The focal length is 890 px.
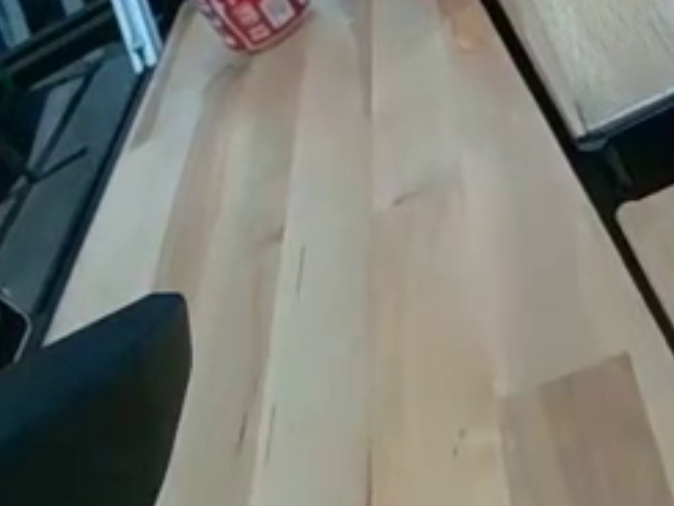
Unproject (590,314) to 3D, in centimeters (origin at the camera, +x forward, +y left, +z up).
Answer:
(28.9, -8.4, -2.0)

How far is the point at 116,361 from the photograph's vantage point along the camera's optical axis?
0.09 meters

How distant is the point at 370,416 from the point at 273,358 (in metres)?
0.07

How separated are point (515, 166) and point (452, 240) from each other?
0.04 metres

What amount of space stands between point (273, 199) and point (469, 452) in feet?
0.69

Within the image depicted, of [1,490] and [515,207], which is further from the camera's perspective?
[515,207]

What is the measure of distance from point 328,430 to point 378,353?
33mm

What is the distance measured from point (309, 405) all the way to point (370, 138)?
0.525ft

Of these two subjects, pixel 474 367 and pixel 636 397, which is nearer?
pixel 636 397

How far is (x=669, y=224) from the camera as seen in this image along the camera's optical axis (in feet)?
0.96

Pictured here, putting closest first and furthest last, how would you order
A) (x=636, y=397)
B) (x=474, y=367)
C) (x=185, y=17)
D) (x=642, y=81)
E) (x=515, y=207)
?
(x=642, y=81) → (x=636, y=397) → (x=474, y=367) → (x=515, y=207) → (x=185, y=17)

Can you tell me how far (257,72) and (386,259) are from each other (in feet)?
0.84

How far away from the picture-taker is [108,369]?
89mm

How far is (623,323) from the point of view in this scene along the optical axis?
0.912 feet

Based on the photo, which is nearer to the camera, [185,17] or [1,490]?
[1,490]

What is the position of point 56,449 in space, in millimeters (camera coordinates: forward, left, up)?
(81, 24, -17)

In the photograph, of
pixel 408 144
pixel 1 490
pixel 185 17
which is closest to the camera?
pixel 1 490

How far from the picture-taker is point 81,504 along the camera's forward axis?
86mm

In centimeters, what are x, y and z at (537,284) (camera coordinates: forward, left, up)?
(31.2, -7.2, -1.1)

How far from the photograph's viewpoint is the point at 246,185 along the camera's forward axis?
0.48 m

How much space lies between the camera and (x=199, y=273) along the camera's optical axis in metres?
0.45

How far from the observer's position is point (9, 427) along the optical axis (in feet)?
0.25

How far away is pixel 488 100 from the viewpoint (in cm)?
41.0
